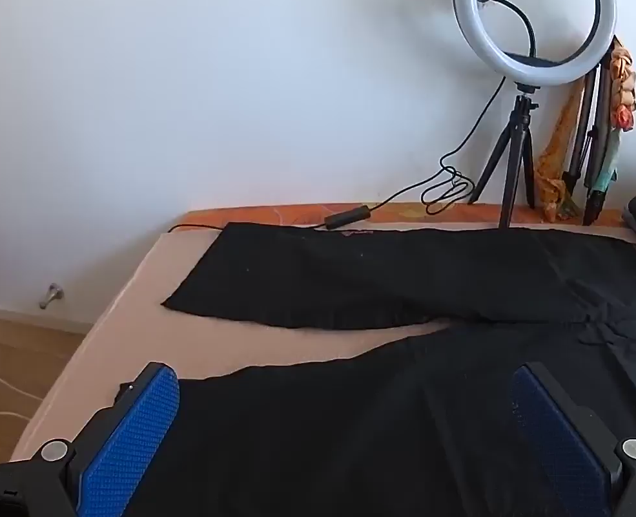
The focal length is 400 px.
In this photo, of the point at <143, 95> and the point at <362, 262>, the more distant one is the point at <143, 95>.
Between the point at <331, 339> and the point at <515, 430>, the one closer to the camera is the point at <515, 430>.
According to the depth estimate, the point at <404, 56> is 21.4 inches from the camera.
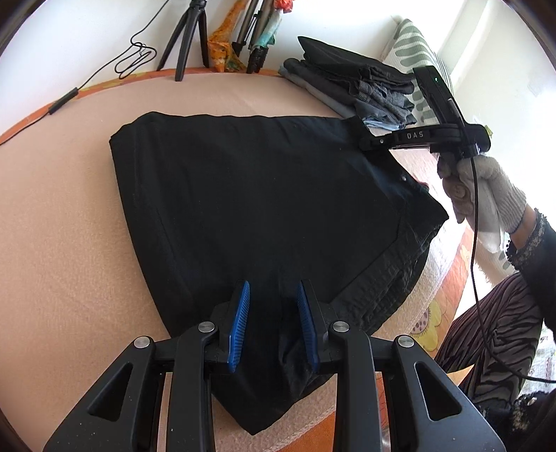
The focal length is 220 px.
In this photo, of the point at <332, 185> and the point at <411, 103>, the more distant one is the point at <411, 103>.
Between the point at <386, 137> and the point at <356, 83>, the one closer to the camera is the point at <386, 137>.
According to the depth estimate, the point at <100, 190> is 5.8 inches from the camera.
